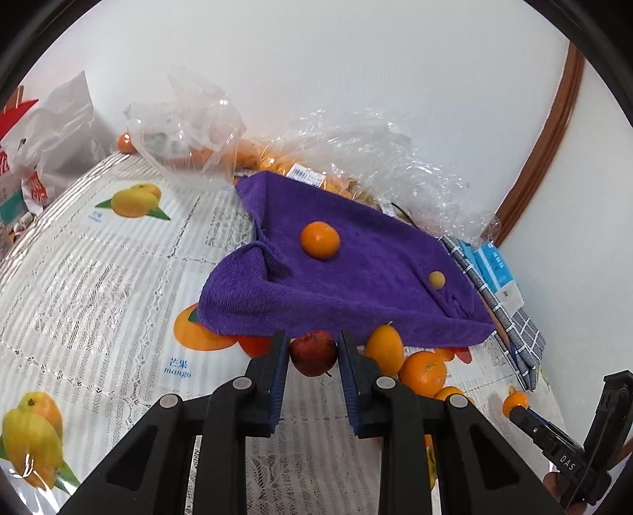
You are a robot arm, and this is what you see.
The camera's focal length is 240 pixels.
In standard image coordinates, where y grows downward, which of the orange @ (319, 238) or the small yellow fruit @ (385, 347) has the smaller y value?
the orange
If the small red fruit @ (313, 351) and the orange @ (319, 238) were slid sideways until both sat on one line of sight from the camera, which would be hidden behind the other, the orange @ (319, 238) or the small red fruit @ (313, 351)?
the orange
Suppose you tipped the photo onto its side so its top edge faced right. Which of the orange @ (319, 238) or the small yellow fruit @ (385, 347) would sit nearer the left edge?
the small yellow fruit
